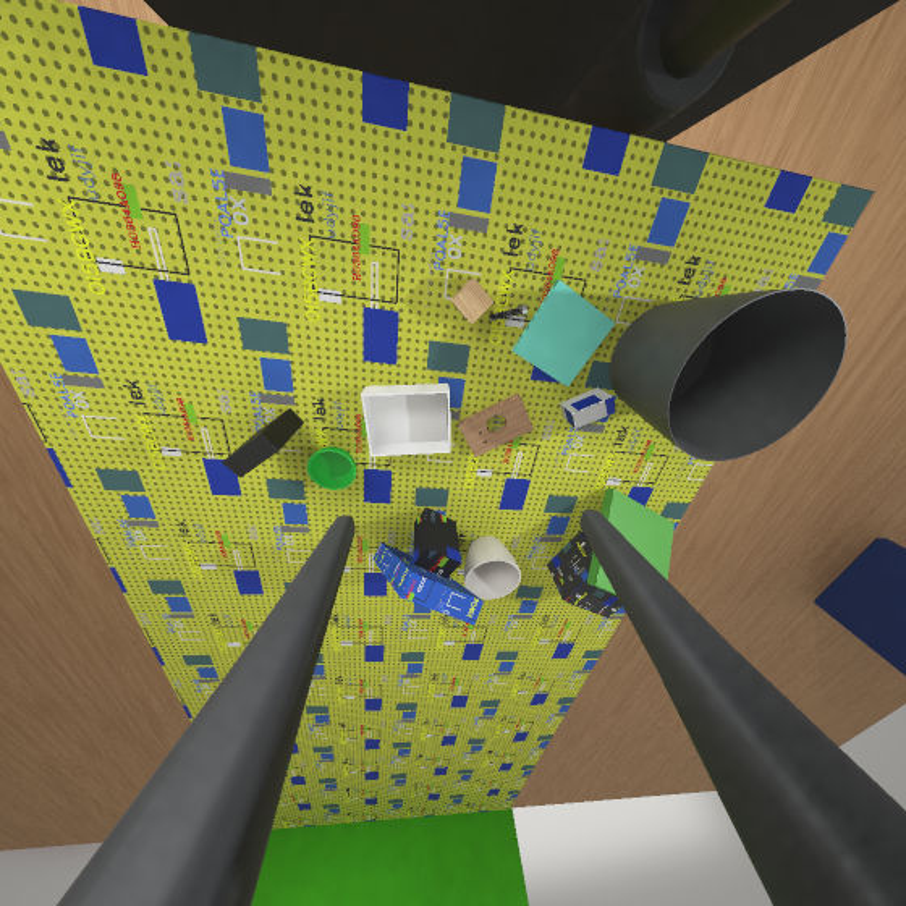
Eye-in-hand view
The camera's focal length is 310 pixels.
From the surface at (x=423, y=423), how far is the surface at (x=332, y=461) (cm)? 14
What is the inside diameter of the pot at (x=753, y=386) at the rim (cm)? 16
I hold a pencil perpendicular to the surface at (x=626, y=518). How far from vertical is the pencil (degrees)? 41
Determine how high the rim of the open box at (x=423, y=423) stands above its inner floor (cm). 3
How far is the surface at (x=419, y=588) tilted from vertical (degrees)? 53
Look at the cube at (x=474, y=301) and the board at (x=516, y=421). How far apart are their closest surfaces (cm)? 11
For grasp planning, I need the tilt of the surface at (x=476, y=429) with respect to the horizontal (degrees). 0
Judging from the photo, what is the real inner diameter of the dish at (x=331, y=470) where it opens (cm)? 6
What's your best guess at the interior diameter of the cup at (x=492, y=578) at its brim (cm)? 8
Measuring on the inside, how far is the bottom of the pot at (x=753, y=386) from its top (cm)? 13
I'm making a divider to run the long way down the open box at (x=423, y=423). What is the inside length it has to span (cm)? 10
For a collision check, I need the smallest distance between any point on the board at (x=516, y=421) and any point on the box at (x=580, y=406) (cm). 5
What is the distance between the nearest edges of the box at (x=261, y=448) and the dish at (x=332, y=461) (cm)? 4
